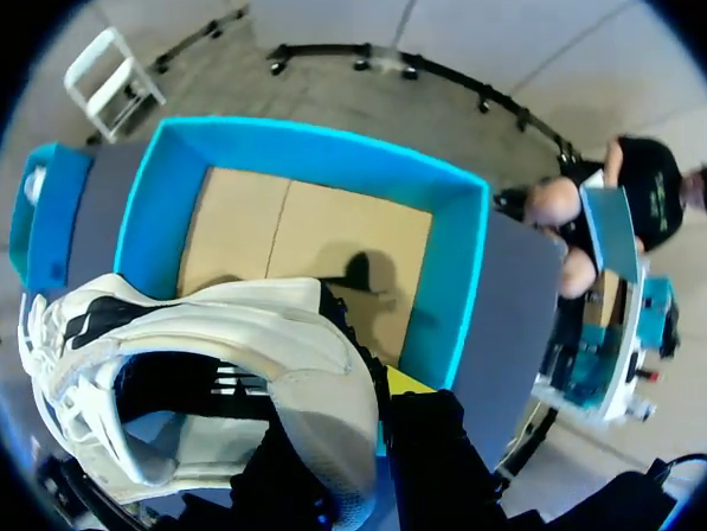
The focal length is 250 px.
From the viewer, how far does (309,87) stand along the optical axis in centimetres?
113.7

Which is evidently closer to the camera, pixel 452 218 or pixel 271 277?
pixel 452 218

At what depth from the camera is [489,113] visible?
1.231m

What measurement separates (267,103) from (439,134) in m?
0.969

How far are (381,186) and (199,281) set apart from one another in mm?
287

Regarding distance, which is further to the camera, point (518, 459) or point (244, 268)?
point (518, 459)

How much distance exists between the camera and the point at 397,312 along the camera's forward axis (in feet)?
1.127

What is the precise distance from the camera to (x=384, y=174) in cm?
26.3

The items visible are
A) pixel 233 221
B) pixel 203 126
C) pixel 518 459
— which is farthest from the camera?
pixel 518 459

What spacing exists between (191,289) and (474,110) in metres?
1.684

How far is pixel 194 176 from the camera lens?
0.291 m

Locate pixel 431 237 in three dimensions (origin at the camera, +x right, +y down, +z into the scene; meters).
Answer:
(0.108, -0.039, 0.334)

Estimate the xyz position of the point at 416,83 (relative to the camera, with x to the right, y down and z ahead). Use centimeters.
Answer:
(36.3, -111.8, 119.3)

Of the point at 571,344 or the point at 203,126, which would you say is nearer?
the point at 203,126

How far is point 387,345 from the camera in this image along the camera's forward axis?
34.1 centimetres

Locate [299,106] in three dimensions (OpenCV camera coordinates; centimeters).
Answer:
(-30.3, -86.0, 112.7)

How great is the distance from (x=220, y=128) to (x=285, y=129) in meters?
0.077

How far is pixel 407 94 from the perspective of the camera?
3.882ft

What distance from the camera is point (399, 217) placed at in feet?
1.137

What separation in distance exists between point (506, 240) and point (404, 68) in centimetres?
144.9

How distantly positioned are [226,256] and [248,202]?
8.2 centimetres

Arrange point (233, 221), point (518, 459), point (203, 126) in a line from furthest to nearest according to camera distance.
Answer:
point (518, 459), point (233, 221), point (203, 126)

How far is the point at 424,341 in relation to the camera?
27.9 centimetres
